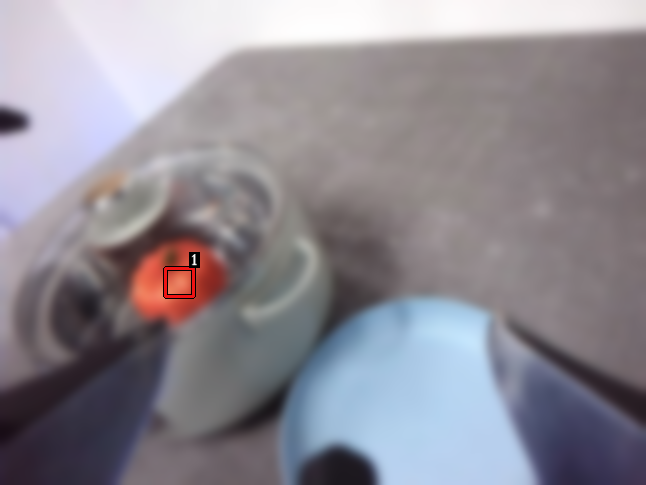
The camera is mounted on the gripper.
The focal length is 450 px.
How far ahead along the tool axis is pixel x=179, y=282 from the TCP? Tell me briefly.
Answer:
It's 23.3 centimetres.
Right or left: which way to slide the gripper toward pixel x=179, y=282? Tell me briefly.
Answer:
The answer is left.
